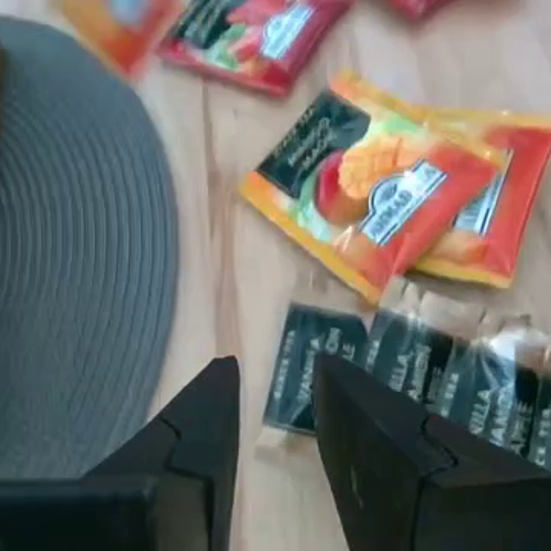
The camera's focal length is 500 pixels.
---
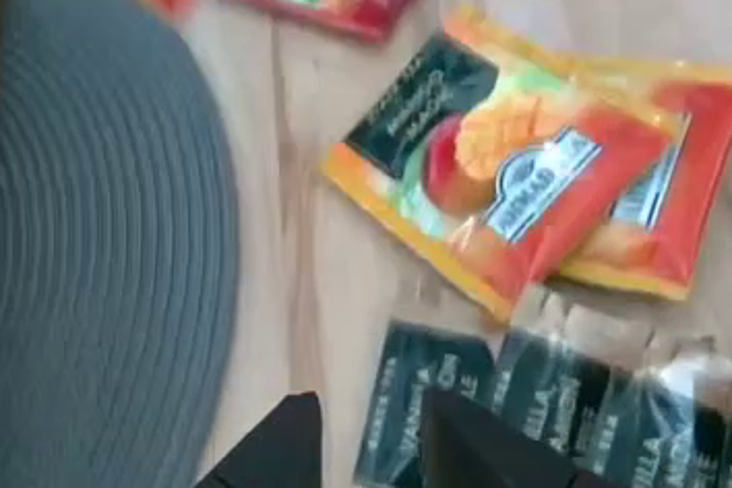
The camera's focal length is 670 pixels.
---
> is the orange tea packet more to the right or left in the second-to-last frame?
right
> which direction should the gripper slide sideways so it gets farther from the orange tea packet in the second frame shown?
left
